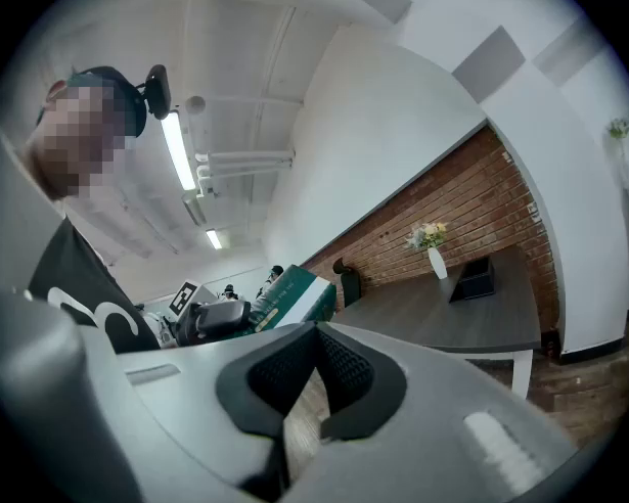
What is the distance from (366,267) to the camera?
1.60 meters

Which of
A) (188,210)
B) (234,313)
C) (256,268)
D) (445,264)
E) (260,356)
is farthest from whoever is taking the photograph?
(256,268)

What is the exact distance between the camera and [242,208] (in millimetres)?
3170

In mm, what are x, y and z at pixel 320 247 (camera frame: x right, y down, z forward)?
(81, -48, 2055)

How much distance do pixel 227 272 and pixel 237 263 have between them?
1.383 ft

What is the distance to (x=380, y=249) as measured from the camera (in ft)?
4.53

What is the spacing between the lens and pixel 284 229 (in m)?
3.02

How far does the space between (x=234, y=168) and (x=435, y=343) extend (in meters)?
2.42

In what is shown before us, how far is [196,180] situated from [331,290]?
98.04 inches

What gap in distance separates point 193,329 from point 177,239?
16.296 ft

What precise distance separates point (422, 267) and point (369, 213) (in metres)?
0.62

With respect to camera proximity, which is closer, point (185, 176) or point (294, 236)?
point (185, 176)

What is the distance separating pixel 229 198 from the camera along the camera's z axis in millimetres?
2741

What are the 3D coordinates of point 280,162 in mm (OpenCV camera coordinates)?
(-489, -1285, 2019)

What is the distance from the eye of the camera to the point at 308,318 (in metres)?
0.15

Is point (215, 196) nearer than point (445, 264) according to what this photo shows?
No

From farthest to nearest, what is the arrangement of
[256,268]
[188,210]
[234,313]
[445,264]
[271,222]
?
[256,268] > [271,222] > [188,210] > [445,264] > [234,313]

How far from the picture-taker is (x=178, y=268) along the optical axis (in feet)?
12.40

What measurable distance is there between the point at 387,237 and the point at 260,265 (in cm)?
435.1

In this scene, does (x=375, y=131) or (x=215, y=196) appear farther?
(x=215, y=196)

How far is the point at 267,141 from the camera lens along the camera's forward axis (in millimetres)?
1944

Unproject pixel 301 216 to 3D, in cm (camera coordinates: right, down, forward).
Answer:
(-19.9, -52.7, 227.2)

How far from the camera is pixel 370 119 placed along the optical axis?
3.001 ft
